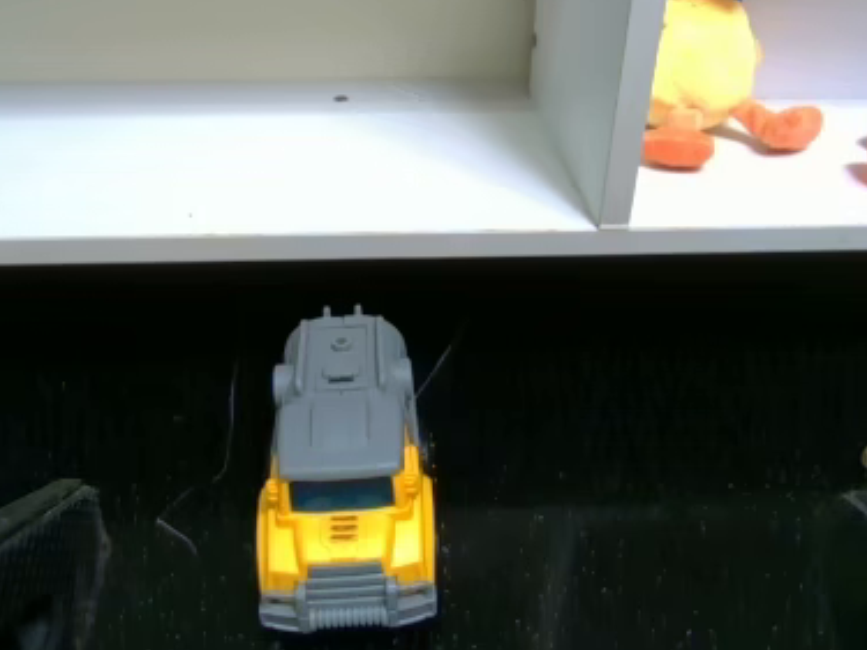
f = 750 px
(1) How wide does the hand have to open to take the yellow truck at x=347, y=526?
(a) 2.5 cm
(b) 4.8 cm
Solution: b
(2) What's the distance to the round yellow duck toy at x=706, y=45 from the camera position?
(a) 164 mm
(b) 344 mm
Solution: b
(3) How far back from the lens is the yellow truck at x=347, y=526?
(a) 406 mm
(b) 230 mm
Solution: b
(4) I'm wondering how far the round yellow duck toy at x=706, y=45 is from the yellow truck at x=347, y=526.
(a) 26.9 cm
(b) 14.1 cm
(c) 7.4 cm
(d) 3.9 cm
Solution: a
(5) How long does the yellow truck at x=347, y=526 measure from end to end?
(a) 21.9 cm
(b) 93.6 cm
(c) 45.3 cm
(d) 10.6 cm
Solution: d
